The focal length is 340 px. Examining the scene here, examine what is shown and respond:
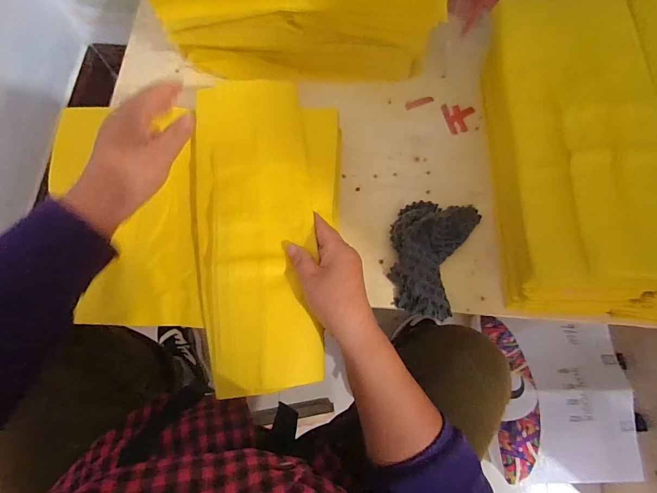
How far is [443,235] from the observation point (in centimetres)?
42.8

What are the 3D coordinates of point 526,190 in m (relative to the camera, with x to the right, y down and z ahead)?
(0.203, -0.057, 0.344)

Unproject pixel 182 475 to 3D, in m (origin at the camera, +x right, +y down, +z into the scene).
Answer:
(-0.105, 0.165, 0.242)

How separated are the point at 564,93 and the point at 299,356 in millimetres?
386

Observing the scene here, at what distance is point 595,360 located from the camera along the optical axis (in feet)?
2.17

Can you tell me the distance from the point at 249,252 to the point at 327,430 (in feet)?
0.84

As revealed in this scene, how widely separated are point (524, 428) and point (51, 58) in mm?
1326

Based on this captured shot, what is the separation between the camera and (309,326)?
33.5 cm

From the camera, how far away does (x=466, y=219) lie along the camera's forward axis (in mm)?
449

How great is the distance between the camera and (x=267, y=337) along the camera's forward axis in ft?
1.07

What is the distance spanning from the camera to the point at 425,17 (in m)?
0.42

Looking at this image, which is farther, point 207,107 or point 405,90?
point 405,90

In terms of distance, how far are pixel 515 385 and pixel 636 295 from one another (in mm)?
378

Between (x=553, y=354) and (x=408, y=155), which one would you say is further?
(x=553, y=354)

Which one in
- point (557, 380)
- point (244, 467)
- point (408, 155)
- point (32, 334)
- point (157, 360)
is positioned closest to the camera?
point (244, 467)

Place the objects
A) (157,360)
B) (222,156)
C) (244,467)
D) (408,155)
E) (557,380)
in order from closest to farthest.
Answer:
1. (244,467)
2. (222,156)
3. (408,155)
4. (157,360)
5. (557,380)

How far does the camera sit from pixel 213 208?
36.5 cm

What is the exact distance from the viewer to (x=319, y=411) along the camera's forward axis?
29.12 inches

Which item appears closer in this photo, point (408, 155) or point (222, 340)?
point (222, 340)

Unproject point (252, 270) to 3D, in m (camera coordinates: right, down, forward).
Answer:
(-0.077, 0.024, 0.340)

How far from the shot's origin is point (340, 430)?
42.1 cm

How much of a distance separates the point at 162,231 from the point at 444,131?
1.338 ft

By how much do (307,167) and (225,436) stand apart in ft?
0.97
